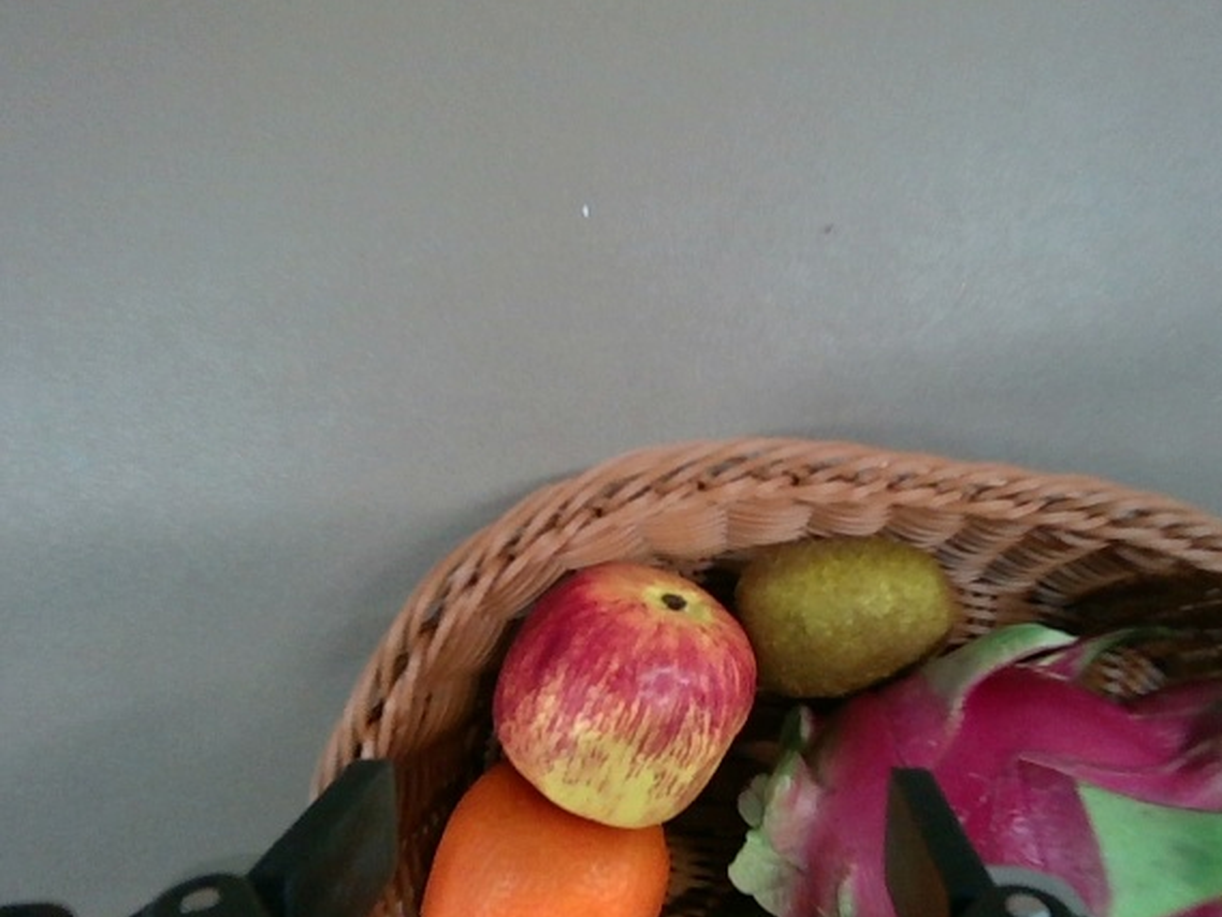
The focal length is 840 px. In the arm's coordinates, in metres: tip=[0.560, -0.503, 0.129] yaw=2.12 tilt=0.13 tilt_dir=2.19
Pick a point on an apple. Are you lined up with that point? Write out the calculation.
Apple: pixel (626, 694)
Where the gripper would land: (629, 731)
Gap right in the image: about 0.000 m
Gap up in the image: about 0.009 m
Image right, in the arm's axes = (cos(yaw), sin(yaw)) = (cos(2.12), sin(2.12)) = (-0.522, 0.853)
Image up, in the arm's axes = (-sin(yaw), cos(yaw)) = (-0.853, -0.522)
Move = gap right * image right + gap up * image up = 0.000 * (-0.522, 0.853) + 0.009 * (-0.853, -0.522) = (-0.008, -0.005) m
Target = tip + move = (0.560, -0.503) + (-0.008, -0.005) = (0.552, -0.508) m
Distance to move = sqrt((-0.008)^2 + (-0.005)^2) = 0.009 m
Lined up (within 0.02 m)? 0.009 < 0.02, so yes
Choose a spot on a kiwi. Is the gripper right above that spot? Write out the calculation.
Kiwi: pixel (847, 613)
Where the gripper would land: (629, 731)
Gap right in the image: about 0.064 m
Gap up in the image: about 0.023 m
Image right, in the arm's axes = (cos(yaw), sin(yaw)) = (cos(2.12), sin(2.12)) = (-0.522, 0.853)
Image up, in the arm's axes = (-sin(yaw), cos(yaw)) = (-0.853, -0.522)
Move = gap right * image right + gap up * image up = 0.064 * (-0.522, 0.853) + 0.023 * (-0.853, -0.522) = (-0.053, 0.043) m
Target = tip + move = (0.560, -0.503) + (-0.053, 0.043) = (0.507, -0.460) m
Distance to move = sqrt((-0.053)^2 + 0.043^2) = 0.068 m
Lined up (within 0.02 m)? 0.068 >= 0.02, so no
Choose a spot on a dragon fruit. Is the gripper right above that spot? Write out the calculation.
Dragon fruit: pixel (1029, 782)
Where the gripper would land: (629, 731)
Gap right in the image: about 0.100 m
Gap up in the image: about -0.014 m
Image right, in the arm's axes = (cos(yaw), sin(yaw)) = (cos(2.12), sin(2.12)) = (-0.522, 0.853)
Image up, in the arm's axes = (-sin(yaw), cos(yaw)) = (-0.853, -0.522)
Move = gap right * image right + gap up * image up = 0.100 * (-0.522, 0.853) + (-0.014) * (-0.853, -0.522) = (-0.040, 0.093) m
Target = tip + move = (0.560, -0.503) + (-0.040, 0.093) = (0.520, -0.410) m
Distance to move = sqrt((-0.040)^2 + 0.093^2) = 0.101 m
Lined up (within 0.02 m)? 0.101 >= 0.02, so no
